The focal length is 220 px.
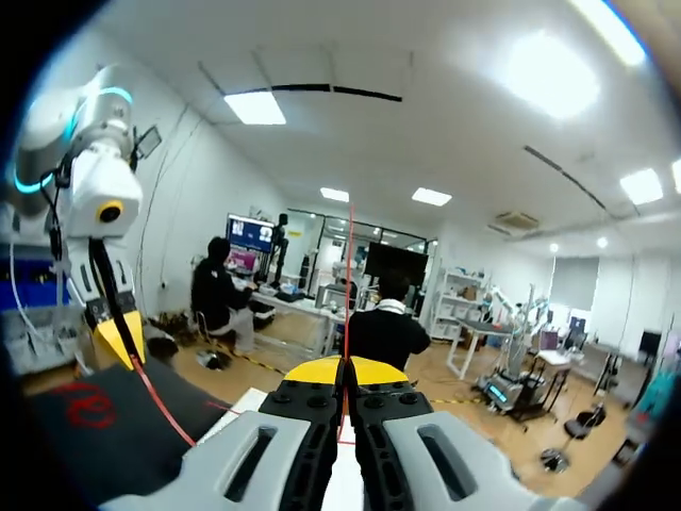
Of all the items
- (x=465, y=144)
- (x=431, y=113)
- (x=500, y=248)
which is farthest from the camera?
(x=500, y=248)

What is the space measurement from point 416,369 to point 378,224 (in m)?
3.67

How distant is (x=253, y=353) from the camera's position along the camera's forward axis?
215.0 cm

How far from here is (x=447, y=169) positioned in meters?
2.49

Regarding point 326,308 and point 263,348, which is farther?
point 263,348

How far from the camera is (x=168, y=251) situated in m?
2.15

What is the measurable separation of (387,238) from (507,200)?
10.325ft

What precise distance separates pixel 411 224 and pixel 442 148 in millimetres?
3234

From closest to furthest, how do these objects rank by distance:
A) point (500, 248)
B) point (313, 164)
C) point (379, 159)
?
point (379, 159), point (313, 164), point (500, 248)

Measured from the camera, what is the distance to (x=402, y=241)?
211.29 inches

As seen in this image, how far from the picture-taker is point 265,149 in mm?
3012

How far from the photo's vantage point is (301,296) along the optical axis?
2.17m

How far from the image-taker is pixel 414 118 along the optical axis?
171.4 cm

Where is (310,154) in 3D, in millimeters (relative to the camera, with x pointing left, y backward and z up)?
(535, -3026, 1559)

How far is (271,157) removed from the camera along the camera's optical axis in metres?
3.30

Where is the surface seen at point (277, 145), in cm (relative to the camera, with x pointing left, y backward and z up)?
(100.2, -283.6, 166.8)

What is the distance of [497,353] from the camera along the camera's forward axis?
3.67 meters

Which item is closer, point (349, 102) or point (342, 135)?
point (349, 102)

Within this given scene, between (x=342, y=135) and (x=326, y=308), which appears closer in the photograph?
(x=326, y=308)

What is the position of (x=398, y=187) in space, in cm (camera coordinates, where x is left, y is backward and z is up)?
(-88.1, -359.6, 123.1)

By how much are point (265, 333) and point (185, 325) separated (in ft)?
3.73

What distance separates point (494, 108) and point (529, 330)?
8.191 feet

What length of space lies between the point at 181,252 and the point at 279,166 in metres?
2.29
